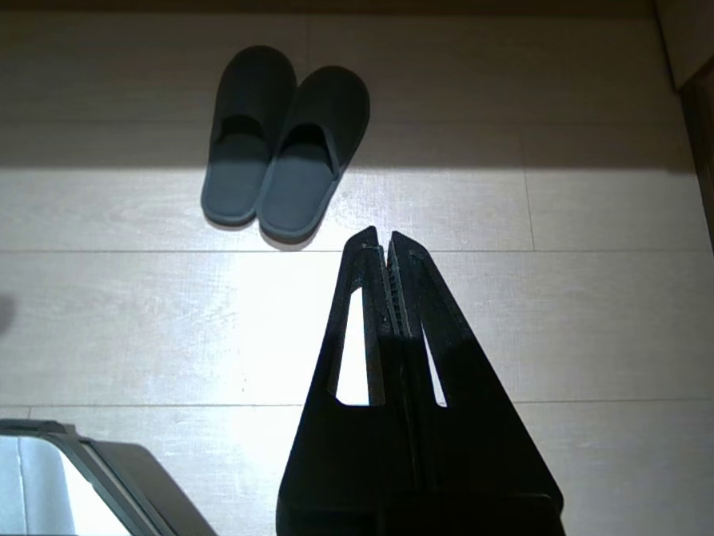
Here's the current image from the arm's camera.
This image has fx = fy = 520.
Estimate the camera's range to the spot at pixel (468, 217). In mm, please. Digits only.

703

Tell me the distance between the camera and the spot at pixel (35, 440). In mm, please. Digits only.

367

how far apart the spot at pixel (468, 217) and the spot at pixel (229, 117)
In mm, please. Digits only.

343

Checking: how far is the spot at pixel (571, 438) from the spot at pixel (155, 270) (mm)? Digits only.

561

